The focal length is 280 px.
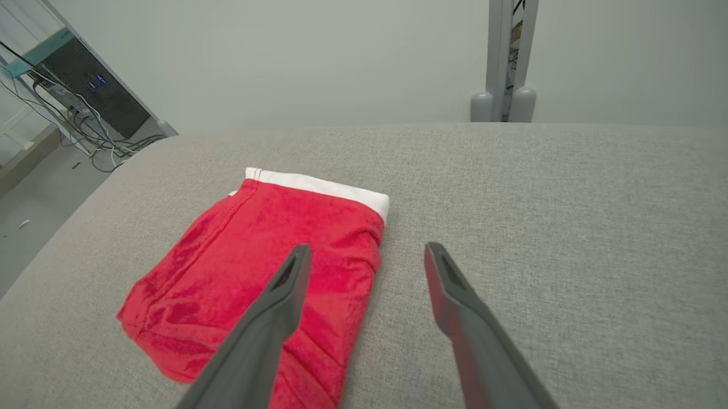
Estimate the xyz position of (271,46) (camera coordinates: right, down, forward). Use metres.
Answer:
(-0.189, -0.370, 0.569)

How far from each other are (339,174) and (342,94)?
388mm

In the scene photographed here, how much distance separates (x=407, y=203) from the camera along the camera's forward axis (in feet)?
0.812

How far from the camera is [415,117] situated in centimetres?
59.9

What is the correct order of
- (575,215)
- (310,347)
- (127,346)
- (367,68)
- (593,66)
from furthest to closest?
1. (367,68)
2. (593,66)
3. (127,346)
4. (575,215)
5. (310,347)

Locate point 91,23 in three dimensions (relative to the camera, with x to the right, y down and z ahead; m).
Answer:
(-0.646, -0.484, 0.623)

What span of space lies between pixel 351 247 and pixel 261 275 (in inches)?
2.54

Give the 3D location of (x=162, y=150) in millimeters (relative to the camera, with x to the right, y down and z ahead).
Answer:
(-344, -131, 474)

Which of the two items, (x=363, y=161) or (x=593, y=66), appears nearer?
(x=363, y=161)

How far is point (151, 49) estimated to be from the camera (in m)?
0.652

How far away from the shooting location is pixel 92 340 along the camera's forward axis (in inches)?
10.64

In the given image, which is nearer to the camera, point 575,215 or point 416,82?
point 575,215

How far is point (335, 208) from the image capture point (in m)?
0.209

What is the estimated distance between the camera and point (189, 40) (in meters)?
0.609

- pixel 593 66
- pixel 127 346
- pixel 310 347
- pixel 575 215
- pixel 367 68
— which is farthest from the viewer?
pixel 367 68

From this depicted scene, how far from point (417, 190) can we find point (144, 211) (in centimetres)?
37.7

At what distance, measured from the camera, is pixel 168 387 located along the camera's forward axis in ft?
0.700

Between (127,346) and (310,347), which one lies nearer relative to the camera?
(310,347)

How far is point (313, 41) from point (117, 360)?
1.883 ft

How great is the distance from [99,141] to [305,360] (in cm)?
175.0

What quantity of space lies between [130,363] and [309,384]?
0.658ft

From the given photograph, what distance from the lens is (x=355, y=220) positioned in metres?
0.199

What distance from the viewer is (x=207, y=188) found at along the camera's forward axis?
367mm
